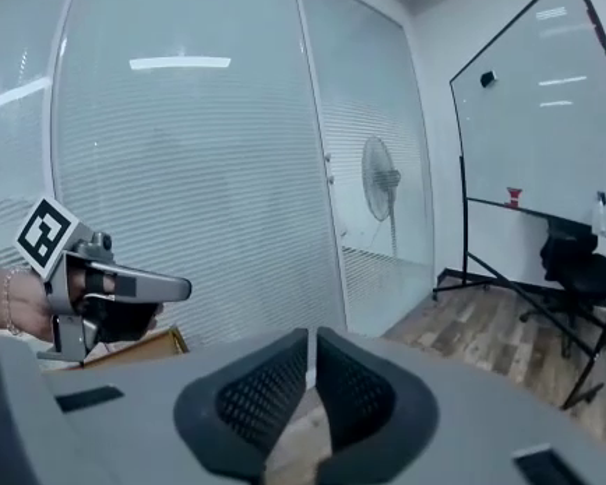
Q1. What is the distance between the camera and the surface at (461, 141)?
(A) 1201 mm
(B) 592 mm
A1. (A) 1201 mm

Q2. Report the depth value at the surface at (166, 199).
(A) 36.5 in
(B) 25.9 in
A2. (B) 25.9 in

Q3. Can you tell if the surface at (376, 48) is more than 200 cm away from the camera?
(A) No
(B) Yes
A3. (A) No

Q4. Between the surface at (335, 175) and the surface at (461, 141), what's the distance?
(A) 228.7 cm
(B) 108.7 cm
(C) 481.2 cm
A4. (B) 108.7 cm

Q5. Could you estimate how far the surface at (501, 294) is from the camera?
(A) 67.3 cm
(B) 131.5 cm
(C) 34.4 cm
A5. (B) 131.5 cm

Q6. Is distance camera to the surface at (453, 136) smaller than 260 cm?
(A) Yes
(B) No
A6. (A) Yes

